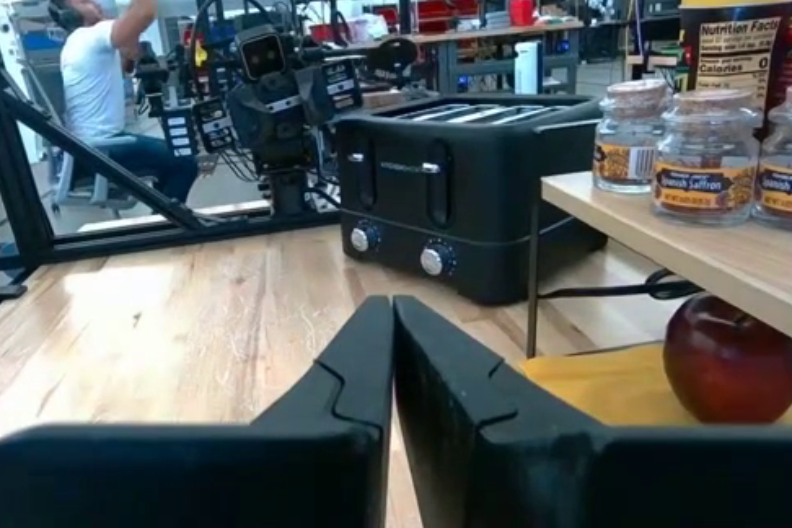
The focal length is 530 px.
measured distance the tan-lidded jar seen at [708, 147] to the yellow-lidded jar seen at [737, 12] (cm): 9.5
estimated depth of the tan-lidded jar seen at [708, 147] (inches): 9.4
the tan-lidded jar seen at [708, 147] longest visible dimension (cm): 6.1
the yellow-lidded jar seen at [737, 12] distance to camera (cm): 27.5
